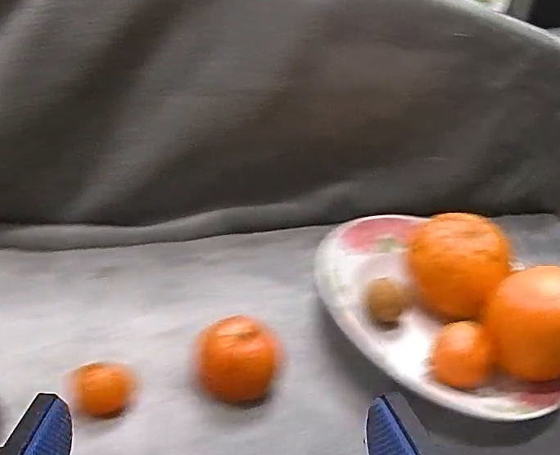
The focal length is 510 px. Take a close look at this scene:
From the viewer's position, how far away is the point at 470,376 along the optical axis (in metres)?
0.250

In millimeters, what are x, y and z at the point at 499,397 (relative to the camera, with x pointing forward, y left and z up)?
(251, -125, -91)

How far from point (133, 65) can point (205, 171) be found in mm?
88

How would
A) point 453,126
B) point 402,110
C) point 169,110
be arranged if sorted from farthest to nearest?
1. point 453,126
2. point 402,110
3. point 169,110

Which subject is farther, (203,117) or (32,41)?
(203,117)

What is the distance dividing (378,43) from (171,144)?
0.159m

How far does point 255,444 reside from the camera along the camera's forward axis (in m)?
0.212

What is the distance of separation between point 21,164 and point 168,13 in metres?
0.125

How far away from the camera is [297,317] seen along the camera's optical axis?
293 mm

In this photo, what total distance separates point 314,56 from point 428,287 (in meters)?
0.162

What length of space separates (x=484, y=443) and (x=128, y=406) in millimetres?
185

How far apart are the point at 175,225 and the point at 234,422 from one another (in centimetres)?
16.2

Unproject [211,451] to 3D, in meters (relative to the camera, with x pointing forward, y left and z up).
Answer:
(0.204, 0.029, -0.098)

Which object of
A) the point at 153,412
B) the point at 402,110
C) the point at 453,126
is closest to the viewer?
the point at 153,412

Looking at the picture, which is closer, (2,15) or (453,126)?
(2,15)

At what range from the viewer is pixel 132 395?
219 millimetres

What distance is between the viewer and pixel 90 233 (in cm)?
31.3

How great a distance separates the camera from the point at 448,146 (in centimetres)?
41.8

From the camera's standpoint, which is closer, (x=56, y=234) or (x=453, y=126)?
(x=56, y=234)

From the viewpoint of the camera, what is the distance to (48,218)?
1.013 feet

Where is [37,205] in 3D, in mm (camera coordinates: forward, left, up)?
(299, 156, 16)

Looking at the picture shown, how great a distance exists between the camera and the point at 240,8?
10.98 inches

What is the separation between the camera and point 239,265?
1.061 ft
